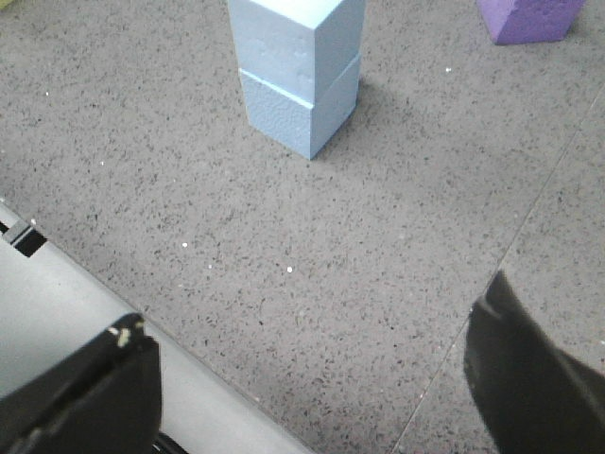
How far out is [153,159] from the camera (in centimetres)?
34.8

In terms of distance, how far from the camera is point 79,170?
34.3 cm

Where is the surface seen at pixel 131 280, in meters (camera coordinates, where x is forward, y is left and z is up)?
(0.303, 0.109, -0.042)

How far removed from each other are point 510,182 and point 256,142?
18.8cm

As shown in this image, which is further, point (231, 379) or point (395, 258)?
point (395, 258)

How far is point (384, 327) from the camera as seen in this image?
289mm

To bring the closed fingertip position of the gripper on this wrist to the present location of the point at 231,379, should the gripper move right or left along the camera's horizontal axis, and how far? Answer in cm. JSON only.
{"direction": "left", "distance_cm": 4.3}

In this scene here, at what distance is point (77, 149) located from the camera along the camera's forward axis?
351 mm

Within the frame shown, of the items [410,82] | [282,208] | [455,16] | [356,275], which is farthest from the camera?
[455,16]

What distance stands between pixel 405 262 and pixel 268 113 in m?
0.14

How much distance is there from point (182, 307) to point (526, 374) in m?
0.24

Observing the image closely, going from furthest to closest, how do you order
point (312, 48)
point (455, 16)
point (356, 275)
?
point (455, 16) > point (356, 275) > point (312, 48)

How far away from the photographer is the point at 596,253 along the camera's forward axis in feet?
1.02

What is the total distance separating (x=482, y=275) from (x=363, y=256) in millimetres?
77

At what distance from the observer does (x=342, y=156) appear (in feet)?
1.14

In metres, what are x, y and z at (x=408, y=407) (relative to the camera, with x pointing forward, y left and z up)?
(0.268, -0.062, -0.109)

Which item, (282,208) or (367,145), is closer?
(282,208)

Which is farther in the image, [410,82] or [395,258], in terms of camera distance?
[410,82]

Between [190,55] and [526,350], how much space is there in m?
0.37

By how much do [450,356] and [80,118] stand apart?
317 millimetres

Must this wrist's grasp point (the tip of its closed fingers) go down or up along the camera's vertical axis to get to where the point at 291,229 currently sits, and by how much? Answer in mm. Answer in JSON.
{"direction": "up", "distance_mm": 23}

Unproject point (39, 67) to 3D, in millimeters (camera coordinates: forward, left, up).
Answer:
(390, 216, 123)

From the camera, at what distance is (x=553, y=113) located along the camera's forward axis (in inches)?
14.42

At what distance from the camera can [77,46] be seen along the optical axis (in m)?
0.40

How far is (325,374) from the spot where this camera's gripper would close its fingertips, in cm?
17.1

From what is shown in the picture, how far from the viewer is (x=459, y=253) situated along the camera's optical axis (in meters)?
0.31

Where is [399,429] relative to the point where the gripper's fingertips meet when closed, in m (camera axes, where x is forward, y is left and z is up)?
(0.146, -0.053, -0.087)
